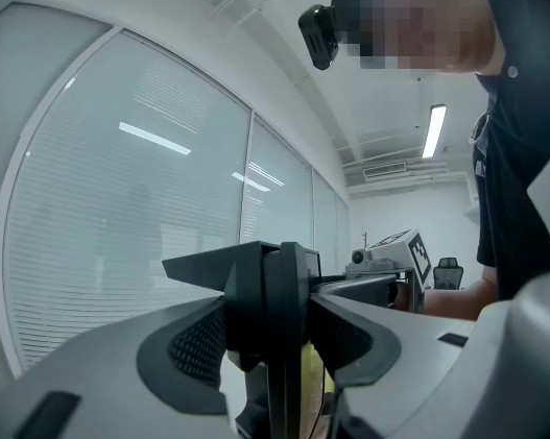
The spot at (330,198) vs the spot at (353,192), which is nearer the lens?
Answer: The spot at (330,198).
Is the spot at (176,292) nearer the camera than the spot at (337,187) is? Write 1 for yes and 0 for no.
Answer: 1
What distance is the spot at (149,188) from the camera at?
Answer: ~0.56 m.
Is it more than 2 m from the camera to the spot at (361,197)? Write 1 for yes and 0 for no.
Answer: 1
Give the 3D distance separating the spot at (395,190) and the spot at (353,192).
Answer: ~0.81 m.
